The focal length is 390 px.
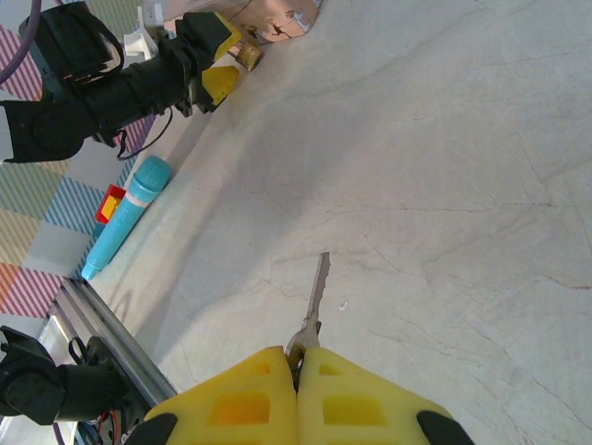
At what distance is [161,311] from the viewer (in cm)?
47.3

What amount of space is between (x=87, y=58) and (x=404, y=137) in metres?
0.31

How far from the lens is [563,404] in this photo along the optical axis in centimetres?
20.7

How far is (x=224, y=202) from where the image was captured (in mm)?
465

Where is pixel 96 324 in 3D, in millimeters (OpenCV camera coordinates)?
(-298, 153, 569)

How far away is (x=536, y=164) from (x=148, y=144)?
1.910 ft

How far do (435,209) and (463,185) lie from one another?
2.6 centimetres

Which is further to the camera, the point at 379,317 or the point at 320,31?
the point at 320,31

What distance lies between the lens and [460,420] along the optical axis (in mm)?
234

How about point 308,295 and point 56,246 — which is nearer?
point 308,295

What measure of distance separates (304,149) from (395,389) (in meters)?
0.35

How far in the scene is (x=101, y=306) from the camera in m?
0.58

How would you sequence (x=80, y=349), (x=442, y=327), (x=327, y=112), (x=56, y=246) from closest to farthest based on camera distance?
(x=442, y=327)
(x=327, y=112)
(x=80, y=349)
(x=56, y=246)

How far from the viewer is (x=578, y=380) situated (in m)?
0.21

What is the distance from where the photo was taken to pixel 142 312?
1.642 ft

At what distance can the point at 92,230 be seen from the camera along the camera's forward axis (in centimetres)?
72.4

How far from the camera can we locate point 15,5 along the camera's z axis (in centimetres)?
57.6

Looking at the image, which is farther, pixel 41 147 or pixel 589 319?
pixel 41 147

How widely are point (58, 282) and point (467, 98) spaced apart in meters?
0.73

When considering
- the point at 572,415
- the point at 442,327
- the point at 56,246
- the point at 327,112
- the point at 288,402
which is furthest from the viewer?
the point at 56,246

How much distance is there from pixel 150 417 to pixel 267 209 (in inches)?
13.79

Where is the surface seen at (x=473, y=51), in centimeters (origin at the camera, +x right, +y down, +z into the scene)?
(14.4, -13.8, 31.5)

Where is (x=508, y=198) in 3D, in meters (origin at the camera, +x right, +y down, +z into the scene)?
(0.143, -0.016, 0.260)
